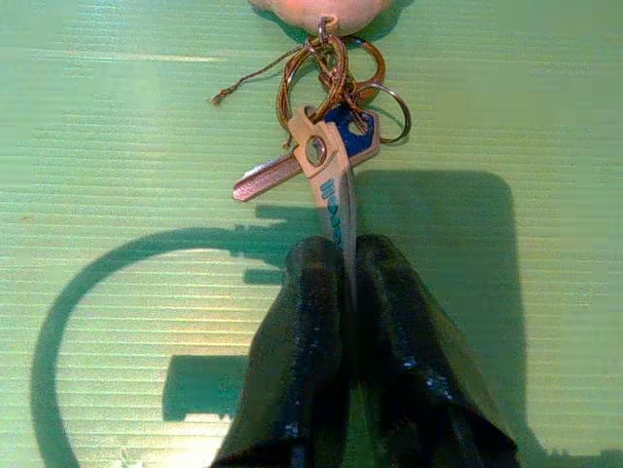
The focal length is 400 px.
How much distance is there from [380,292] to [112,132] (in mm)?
99

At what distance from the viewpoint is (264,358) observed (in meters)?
0.065

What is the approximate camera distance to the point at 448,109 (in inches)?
4.95

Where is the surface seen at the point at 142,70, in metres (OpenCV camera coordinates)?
(-0.056, -0.053, 0.128)

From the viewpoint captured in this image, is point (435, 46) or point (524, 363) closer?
point (524, 363)

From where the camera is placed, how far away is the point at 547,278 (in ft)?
0.367

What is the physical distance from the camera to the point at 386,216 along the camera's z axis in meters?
0.114

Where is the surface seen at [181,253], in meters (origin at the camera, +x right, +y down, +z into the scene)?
(-0.037, 0.006, 0.110)

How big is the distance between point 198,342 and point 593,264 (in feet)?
0.373

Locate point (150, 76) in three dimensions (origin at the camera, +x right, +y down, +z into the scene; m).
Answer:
(-0.053, -0.051, 0.128)

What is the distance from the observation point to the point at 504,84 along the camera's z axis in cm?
13.0

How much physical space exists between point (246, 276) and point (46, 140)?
7.7 centimetres

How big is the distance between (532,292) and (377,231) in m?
0.047

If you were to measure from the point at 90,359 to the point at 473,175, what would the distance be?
120 millimetres

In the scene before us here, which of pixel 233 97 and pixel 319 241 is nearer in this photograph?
pixel 319 241

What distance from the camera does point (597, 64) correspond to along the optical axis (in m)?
0.134

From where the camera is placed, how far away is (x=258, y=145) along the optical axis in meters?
0.120

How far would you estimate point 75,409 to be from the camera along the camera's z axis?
97mm

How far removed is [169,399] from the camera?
0.099 metres

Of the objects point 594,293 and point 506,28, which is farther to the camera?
point 506,28

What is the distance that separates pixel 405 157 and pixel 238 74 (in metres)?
0.060
